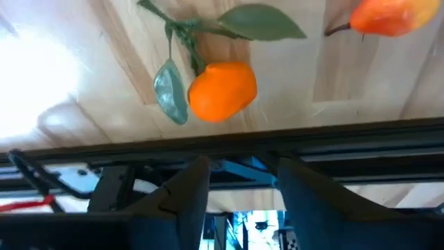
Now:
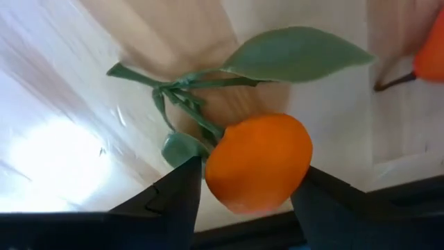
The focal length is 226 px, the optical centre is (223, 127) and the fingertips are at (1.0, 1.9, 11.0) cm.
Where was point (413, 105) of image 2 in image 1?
[347, 54]
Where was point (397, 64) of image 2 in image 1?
[343, 15]
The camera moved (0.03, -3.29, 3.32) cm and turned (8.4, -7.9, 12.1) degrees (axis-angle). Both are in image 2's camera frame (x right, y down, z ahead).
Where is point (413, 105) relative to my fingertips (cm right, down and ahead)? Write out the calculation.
Same point in image 1: (347, 54)
Lens distortion: small
Without the rotation = (347, 54) rotated by (-8.4, 7.9, -12.1) degrees = (368, 56)
Shift in y = 56 − 105 = -49 px
Pixels from centre = 56 − 127 = -71 px
Depth = (focal length × move down − pixels from centre × move ahead) ÷ shift = (226 × (-3.29) − (-71) × 3.32) ÷ (-49) = (-743.54 − (-235.72)) ÷ (-49) = -507.82 ÷ (-49) = 10.4 cm
Right of the camera ≈ 8.9 cm
Down from the camera ≈ -1.0 cm
From the fingertips = (right, down, depth) − fingertips = (8.9, -1.0, 10.4) − (1.0, 1.9, 11.0) = (7.9, -2.9, -0.6) cm
Would closing now pinch that exact spot? no
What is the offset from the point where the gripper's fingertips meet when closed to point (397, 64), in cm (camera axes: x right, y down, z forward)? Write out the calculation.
Same point in image 1: (343, 15)
Lens distortion: small
Without the rotation = (343, 15) rotated by (-8.4, 7.9, -12.1) degrees = (352, 21)
Shift in x = 352 − 397 = -45 px
Pixels from centre = 352 − 223 = 129 px
Depth = (focal length × move right − pixels from centre × move ahead) ÷ shift = (226 × 0.03 − 129 × 3.32) ÷ (-45) = (6.78 − 428.28) ÷ (-45) = -421.5 ÷ (-45) = 9.4 cm
Right of the camera = (x − centre x) × depth ÷ focal length = (397 − 223) × 9.4 ÷ 226 = 7.2 cm
Down from the camera = (y − centre y) × depth ÷ focal length = (64 − 127) × 9.4 ÷ 226 = -2.6 cm
From the fingertips = (right, down, depth) − fingertips = (7.2, -2.6, 9.4) − (1.0, 1.9, 11.0) = (6.2, -4.5, -1.6) cm
Would closing now pinch that exact spot? no
